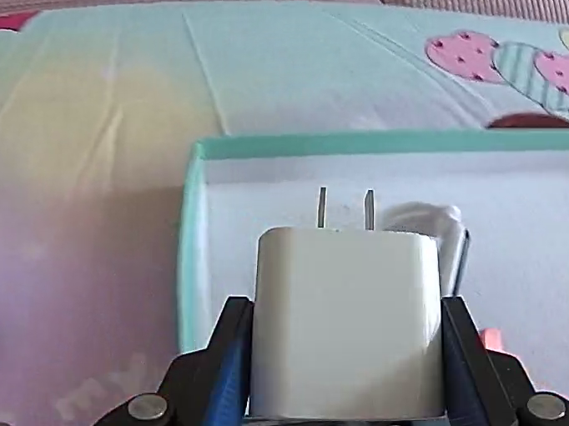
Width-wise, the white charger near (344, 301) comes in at 3.9 centimetres.
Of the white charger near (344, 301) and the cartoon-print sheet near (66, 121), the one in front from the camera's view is the white charger.
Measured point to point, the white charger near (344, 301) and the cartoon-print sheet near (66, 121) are 21.8 centimetres apart.
